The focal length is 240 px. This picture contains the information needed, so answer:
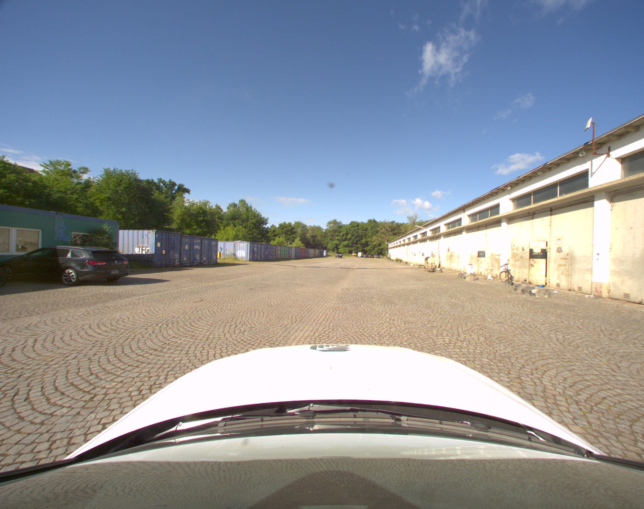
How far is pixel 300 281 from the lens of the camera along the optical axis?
12.2 meters

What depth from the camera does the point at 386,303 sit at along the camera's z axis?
24.1 feet

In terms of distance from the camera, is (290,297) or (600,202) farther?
(600,202)

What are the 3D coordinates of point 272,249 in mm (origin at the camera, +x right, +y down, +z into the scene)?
(-8937, -570, 39736)

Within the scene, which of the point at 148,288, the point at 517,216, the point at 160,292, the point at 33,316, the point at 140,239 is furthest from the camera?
the point at 140,239

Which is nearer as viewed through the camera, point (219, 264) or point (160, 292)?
point (160, 292)

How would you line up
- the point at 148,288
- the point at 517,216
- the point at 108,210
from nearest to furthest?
the point at 148,288
the point at 517,216
the point at 108,210

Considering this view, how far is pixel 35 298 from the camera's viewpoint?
6674mm

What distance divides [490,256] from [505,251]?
82.2 inches

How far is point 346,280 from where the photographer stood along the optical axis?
13961 mm

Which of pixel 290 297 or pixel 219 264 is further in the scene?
pixel 219 264

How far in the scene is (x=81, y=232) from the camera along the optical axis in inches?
505

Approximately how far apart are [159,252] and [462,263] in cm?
2425

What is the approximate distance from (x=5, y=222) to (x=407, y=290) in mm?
16923

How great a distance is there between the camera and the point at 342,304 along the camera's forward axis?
24.1 ft

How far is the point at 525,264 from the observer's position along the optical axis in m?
12.9

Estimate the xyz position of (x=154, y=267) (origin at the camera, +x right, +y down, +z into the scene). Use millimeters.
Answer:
(-12144, 963, 16984)

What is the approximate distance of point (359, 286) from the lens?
1145 centimetres

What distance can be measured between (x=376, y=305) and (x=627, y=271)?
8.43 m

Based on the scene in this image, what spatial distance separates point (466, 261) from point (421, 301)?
15416 mm

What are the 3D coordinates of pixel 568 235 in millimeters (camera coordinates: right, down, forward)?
(10218, -715, 10175)

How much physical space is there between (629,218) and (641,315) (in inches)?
143

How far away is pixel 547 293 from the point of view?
9.29 m
